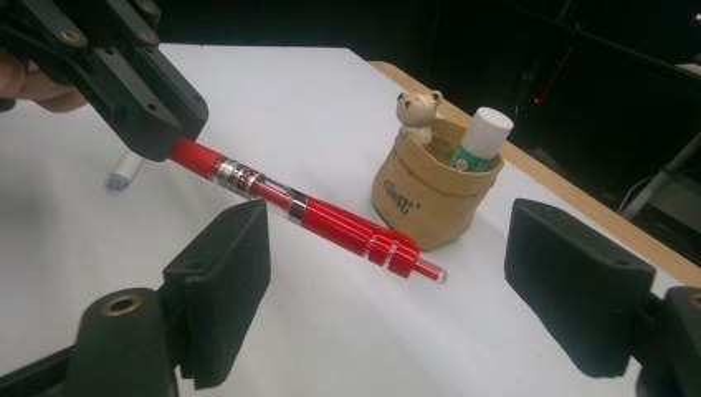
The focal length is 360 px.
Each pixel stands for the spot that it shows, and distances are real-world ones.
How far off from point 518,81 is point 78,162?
6.232ft

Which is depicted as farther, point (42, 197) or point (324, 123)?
point (324, 123)

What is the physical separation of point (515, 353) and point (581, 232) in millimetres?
178

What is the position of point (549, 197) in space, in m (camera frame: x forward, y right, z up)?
(0.388, 0.216, 0.002)

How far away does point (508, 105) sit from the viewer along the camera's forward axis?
1815 millimetres

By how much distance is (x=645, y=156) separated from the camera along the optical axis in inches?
58.32

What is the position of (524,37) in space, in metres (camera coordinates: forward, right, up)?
(1.339, 0.655, 0.611)

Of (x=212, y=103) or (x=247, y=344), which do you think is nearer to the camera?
(x=247, y=344)

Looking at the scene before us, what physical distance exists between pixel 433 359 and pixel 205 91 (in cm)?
34.7

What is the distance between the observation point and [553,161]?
189.4 cm

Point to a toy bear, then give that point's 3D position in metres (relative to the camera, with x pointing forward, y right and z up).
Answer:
[417, 113], at (0.243, 0.045, 0.058)

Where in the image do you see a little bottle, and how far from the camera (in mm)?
(476, 136), 238 mm

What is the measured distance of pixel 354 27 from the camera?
4.291ft

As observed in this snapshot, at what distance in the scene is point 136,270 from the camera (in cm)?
20.7

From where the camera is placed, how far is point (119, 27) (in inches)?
6.21

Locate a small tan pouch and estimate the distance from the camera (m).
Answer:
(430,194), 0.246 m

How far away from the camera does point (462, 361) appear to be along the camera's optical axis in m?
0.212

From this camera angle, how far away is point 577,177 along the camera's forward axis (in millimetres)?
1708
